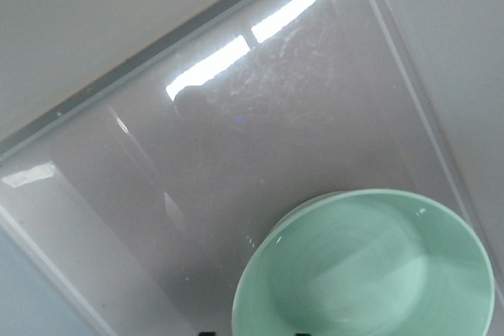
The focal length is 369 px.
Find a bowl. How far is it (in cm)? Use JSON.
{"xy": [370, 291], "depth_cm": 21.3}
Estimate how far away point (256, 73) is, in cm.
17.3
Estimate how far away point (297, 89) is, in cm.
17.6
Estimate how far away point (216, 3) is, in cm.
16.0
